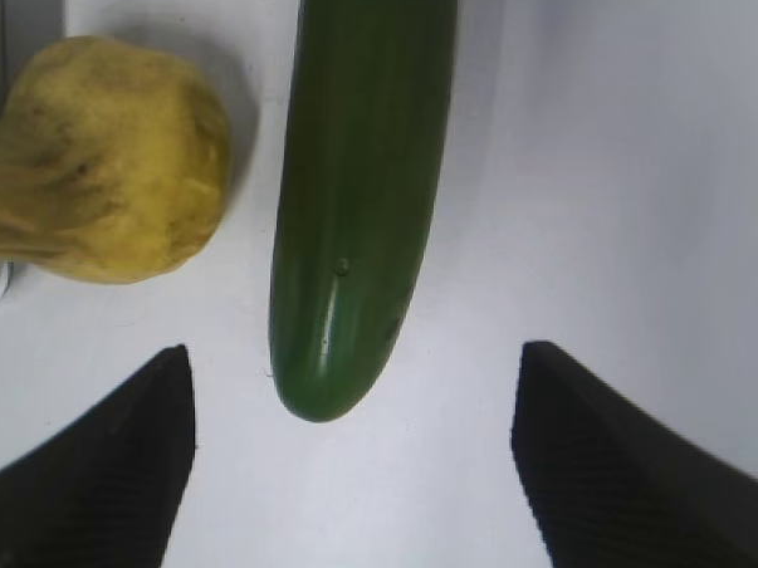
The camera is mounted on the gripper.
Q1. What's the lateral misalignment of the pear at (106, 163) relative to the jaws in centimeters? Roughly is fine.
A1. left 6 cm

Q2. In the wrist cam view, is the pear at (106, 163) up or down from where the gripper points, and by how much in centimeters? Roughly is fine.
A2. up 3 cm

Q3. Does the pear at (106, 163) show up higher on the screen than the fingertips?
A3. yes

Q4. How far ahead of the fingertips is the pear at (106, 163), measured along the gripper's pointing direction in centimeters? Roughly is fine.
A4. 6 cm

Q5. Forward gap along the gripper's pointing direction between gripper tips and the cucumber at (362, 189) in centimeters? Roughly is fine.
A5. 7 cm

